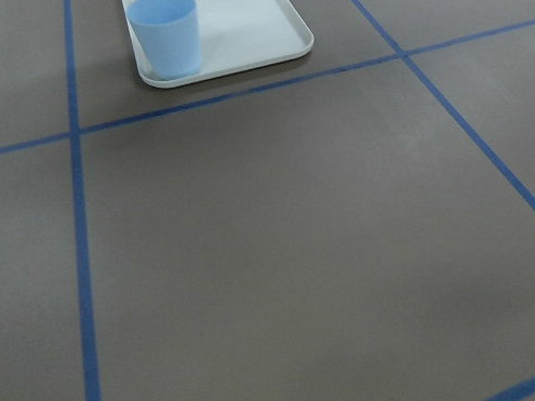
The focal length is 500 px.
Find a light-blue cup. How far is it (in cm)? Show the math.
Position in the image: (162, 17)
Endpoints: (139, 42), (198, 27)
Apparent size = √((198 - 139)² + (42 - 27)²) = 61 px
Real size ≈ 6.7 cm
Distance from the camera = focal length × real size / apparent size = 500 × 6.7 / 61 = 54.9 cm
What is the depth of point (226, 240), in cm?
44.2
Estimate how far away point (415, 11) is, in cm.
72.7
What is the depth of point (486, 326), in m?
0.386
